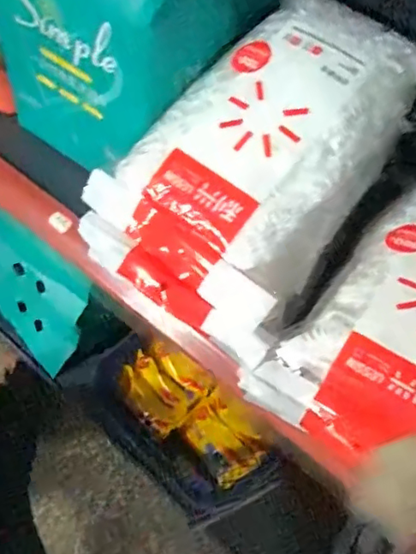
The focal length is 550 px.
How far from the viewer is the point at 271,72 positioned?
45.2cm

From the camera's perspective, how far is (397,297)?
441 millimetres

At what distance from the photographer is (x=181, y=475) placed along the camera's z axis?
2.508 ft

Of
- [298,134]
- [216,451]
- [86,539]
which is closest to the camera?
[298,134]

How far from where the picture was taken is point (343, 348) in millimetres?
428

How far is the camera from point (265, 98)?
44.6cm

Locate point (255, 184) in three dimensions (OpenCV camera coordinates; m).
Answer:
(0.036, -0.072, 0.429)

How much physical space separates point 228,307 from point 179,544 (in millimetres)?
548

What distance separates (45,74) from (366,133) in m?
0.32

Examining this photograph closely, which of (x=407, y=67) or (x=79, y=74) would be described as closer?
(x=407, y=67)

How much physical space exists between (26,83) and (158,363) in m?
0.40

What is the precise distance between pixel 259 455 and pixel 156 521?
0.24m

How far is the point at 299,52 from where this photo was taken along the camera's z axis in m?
0.45

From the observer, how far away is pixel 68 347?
2.840 feet

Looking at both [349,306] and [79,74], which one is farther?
[79,74]

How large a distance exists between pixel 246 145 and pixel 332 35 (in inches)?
4.60

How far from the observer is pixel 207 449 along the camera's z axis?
2.474 ft

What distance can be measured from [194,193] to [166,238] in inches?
1.69

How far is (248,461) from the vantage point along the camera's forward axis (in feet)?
2.40

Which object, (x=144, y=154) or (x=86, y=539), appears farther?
(x=86, y=539)

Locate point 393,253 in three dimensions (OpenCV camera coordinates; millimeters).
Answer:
(152, -19, 467)

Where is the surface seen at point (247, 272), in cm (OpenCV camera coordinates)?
(3.0, -0.4, 42.9)

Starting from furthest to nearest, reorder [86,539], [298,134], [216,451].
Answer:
[86,539] → [216,451] → [298,134]
